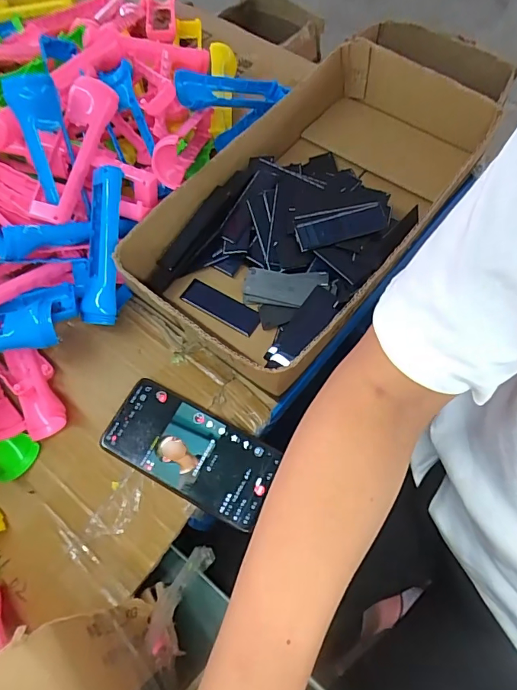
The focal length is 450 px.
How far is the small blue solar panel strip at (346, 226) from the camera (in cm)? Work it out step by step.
Edges: (295, 237), (385, 213)
Real size ≈ 9.6 cm
Size in pixels = sqrt((385 - 295)^2 + (237 - 213)^2) = 93 px
Depth = focal length * real size / size in pixels = 450 * 9.6 / 93 = 46.5 cm
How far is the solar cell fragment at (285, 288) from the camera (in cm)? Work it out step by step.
Edges: (244, 281), (328, 286)
Real size ≈ 8.7 cm
Size in pixels = sqrt((328 - 244)^2 + (286 - 281)^2) = 84 px
Depth = focal length * real size / size in pixels = 450 * 8.7 / 84 = 46.6 cm
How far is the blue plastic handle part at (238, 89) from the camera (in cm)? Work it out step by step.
Edges: (173, 78), (289, 92)
Real size ≈ 14.3 cm
Size in pixels = sqrt((289 - 173)^2 + (92 - 78)^2) = 117 px
Depth = focal length * real size / size in pixels = 450 * 14.3 / 117 = 55.0 cm
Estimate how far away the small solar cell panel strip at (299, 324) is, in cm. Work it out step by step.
Edges: (332, 293), (268, 368)
Real size ≈ 9.7 cm
Size in pixels = sqrt((332 - 268)^2 + (368 - 293)^2) = 99 px
Depth = focal length * real size / size in pixels = 450 * 9.7 / 99 = 44.1 cm
